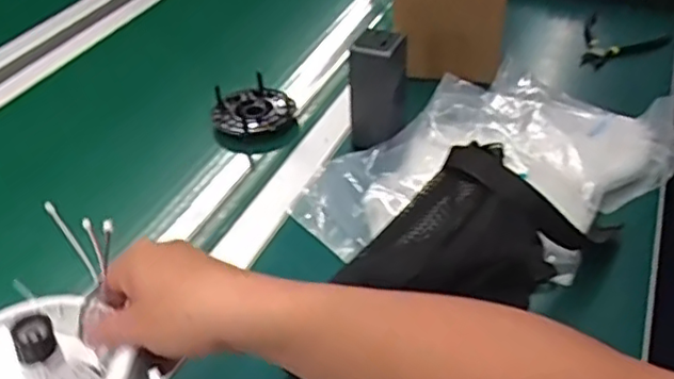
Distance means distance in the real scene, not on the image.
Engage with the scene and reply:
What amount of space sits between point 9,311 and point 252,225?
0.264m

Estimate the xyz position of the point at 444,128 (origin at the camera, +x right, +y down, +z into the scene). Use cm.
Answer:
(10.9, -6.2, 69.3)

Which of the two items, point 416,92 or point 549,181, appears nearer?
point 549,181

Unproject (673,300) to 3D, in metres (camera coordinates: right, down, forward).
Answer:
(0.445, 0.147, 0.902)

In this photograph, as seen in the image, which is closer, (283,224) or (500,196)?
(500,196)

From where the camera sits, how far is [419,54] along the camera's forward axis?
2.623ft

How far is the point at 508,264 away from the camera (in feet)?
1.839

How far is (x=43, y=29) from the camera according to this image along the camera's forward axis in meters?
1.039

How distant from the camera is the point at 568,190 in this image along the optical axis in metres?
0.633

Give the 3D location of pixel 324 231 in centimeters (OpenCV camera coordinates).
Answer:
(-1.1, 3.9, 63.7)

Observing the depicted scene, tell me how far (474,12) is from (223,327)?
0.448 metres

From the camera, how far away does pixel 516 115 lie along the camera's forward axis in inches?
27.48

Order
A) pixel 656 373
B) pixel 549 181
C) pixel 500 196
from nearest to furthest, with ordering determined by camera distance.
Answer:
pixel 656 373 < pixel 500 196 < pixel 549 181

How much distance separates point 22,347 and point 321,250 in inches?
11.49

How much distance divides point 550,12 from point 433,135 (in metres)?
0.276

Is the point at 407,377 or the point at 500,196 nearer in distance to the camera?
the point at 407,377

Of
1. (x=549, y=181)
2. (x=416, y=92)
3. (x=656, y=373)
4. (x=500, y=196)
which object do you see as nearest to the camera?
(x=656, y=373)

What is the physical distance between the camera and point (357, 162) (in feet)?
2.300

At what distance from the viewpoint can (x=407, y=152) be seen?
27.01 inches

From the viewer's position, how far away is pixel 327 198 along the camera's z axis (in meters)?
0.654

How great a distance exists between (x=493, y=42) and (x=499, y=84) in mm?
49

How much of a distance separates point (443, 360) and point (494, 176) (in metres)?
0.229

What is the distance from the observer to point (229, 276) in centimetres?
38.8
